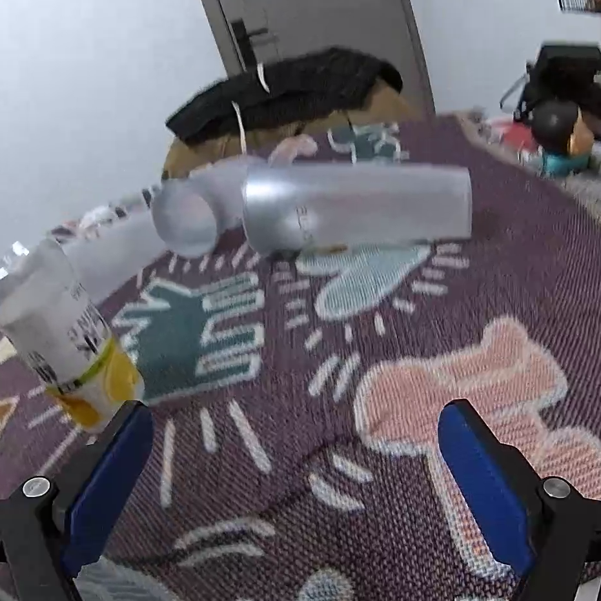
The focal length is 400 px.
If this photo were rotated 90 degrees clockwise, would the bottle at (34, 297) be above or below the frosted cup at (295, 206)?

Above

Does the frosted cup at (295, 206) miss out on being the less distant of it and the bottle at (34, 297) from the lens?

Yes

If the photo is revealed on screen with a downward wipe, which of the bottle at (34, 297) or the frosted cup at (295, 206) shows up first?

The frosted cup

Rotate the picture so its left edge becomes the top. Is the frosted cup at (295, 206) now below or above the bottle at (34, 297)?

Below

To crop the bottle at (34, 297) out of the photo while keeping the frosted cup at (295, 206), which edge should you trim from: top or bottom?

Bottom

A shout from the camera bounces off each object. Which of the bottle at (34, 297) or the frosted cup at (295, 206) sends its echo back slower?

The frosted cup

